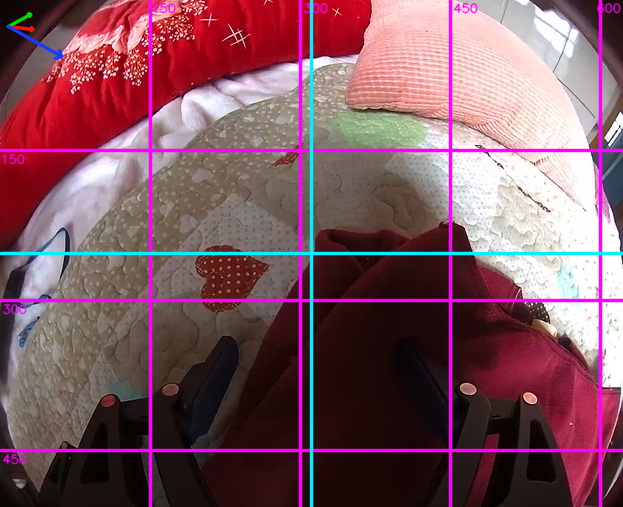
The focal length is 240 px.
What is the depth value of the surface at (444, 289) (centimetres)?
About 9.8 centimeters.

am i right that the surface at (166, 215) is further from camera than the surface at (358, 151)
No.

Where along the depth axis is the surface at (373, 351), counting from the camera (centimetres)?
About 9.5 centimeters.

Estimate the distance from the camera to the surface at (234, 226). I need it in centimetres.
About 15.0 centimeters.

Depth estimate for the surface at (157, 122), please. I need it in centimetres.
About 18.9 centimeters.

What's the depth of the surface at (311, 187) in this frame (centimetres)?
About 16.4 centimeters.

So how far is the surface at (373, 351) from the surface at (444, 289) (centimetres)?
About 4.3 centimeters.

